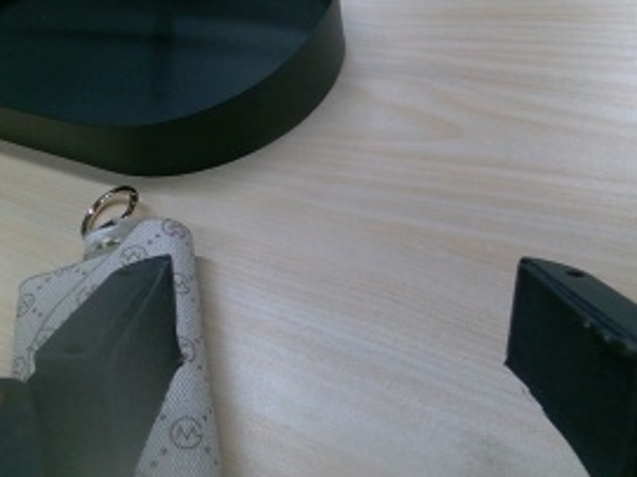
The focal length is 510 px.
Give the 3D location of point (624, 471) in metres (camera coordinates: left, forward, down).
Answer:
(-0.041, 0.069, 0.031)

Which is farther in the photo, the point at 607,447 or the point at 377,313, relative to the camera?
the point at 377,313

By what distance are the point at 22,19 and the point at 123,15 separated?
0.274ft

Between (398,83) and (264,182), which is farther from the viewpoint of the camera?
(398,83)

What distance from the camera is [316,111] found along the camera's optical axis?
231 mm

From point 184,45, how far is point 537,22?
0.178m

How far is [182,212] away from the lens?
0.683 ft

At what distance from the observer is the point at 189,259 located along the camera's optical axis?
17.3 centimetres

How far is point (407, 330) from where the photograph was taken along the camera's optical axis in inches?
6.35

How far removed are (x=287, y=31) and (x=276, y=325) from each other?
16.7 centimetres

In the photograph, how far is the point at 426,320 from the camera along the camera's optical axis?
0.532ft

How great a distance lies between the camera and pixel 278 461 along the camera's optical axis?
144mm

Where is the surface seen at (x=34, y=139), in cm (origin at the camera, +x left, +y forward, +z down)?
(13.7, 24.1, -4.8)

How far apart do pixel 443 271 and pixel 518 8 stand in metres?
0.153

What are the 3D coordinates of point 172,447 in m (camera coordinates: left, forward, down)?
(0.037, 0.125, 0.053)

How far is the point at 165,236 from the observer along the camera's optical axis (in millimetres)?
172

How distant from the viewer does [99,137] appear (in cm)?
21.1

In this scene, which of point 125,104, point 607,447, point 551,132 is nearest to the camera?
point 607,447

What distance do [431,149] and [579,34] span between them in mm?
91

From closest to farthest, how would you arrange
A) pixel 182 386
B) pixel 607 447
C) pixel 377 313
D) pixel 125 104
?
pixel 607 447 < pixel 182 386 < pixel 377 313 < pixel 125 104

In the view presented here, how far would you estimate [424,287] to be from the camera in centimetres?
16.9

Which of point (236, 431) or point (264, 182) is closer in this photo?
point (236, 431)

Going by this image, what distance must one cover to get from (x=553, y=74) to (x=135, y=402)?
8.34 inches
